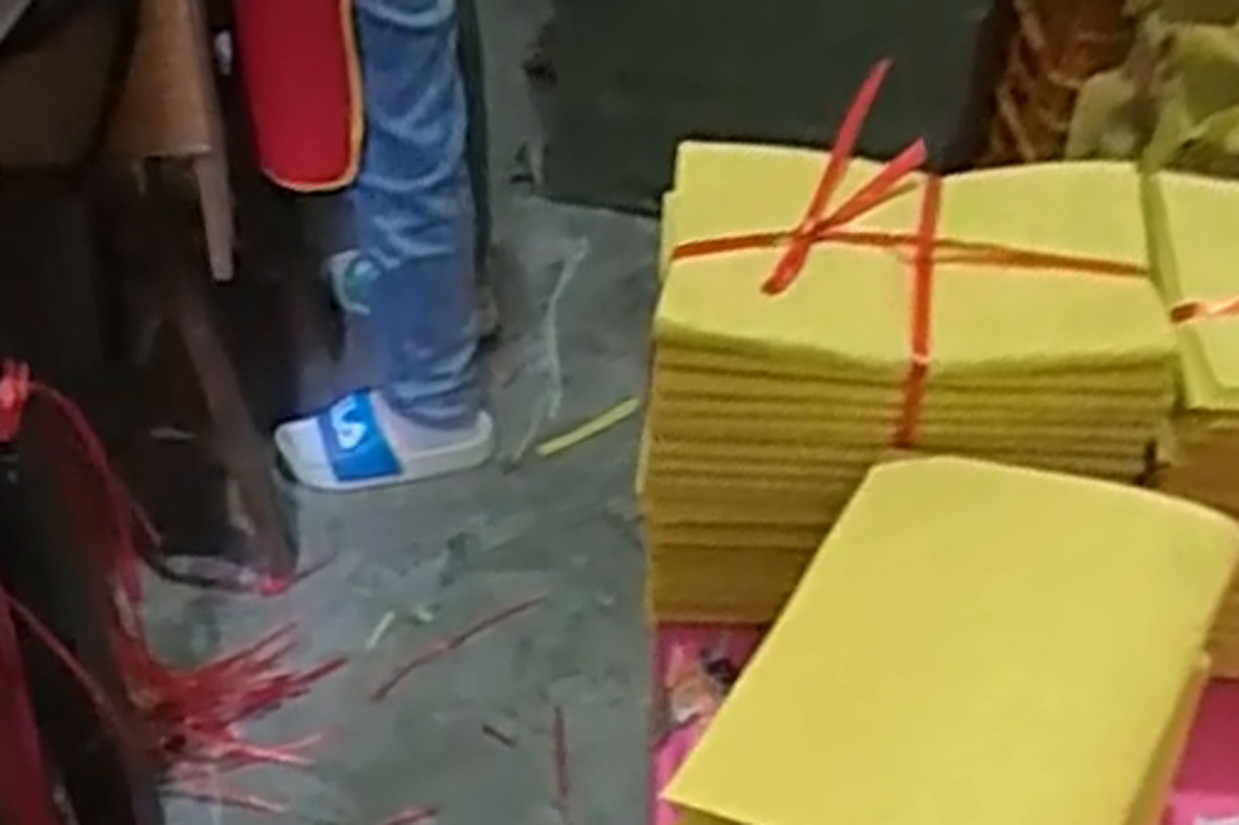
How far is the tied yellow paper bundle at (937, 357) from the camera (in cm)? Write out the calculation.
Opposite edges: (759, 146), (759, 627)
Physical size ≈ 17.5 cm
Size in pixels = 627 − 146 = 481 px
Focal length ≈ 1580 px
Distance from the camera = focal length × physical size / size in pixels = 1580 × 17.5 / 481 = 57.5 cm
